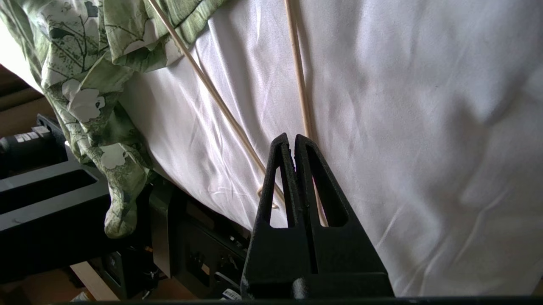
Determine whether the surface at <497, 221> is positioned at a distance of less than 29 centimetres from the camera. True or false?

True.

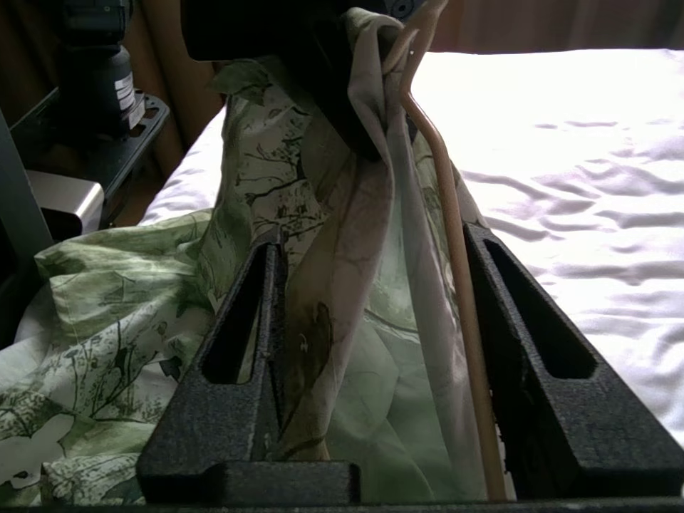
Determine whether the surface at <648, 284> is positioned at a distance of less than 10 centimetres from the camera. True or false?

False.

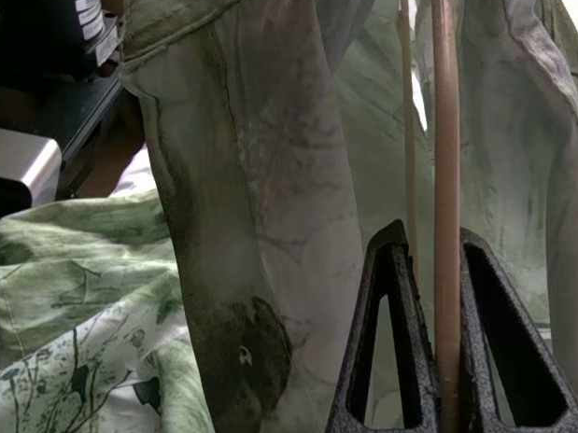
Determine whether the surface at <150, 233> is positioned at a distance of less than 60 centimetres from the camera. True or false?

True.

